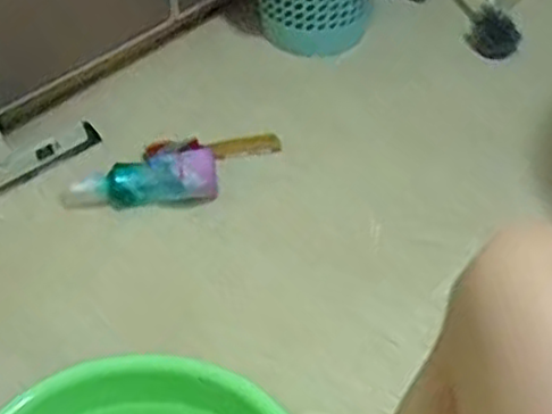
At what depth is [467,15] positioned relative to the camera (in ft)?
4.772

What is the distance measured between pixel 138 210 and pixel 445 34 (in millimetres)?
637

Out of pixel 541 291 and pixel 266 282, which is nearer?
pixel 541 291

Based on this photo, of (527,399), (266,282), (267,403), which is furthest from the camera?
(266,282)

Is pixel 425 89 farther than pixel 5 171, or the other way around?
pixel 425 89

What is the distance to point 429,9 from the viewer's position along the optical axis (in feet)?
4.907

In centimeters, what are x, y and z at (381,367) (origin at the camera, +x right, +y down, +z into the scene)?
(12.5, 19.2, 100.6)

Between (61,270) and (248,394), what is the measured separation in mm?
394

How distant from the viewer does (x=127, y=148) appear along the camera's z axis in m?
1.320

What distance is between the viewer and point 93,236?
115.2 cm

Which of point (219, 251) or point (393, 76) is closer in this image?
point (219, 251)

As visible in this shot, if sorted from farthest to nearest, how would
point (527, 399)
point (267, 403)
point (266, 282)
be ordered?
point (266, 282)
point (267, 403)
point (527, 399)

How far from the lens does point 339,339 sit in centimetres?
104.7

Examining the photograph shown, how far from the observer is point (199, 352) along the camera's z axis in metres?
1.040

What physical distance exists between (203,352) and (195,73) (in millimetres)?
530

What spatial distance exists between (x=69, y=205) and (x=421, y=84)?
610 mm

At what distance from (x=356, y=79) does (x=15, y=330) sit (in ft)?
2.247

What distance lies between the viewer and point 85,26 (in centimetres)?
138.6

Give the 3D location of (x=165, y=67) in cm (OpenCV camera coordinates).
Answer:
(-18.3, -23.0, 137.3)

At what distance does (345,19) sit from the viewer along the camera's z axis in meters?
1.384

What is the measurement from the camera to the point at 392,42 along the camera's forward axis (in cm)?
142.5

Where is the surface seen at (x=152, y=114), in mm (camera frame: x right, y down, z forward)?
(-199, -150, 1343)

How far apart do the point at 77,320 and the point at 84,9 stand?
553 mm
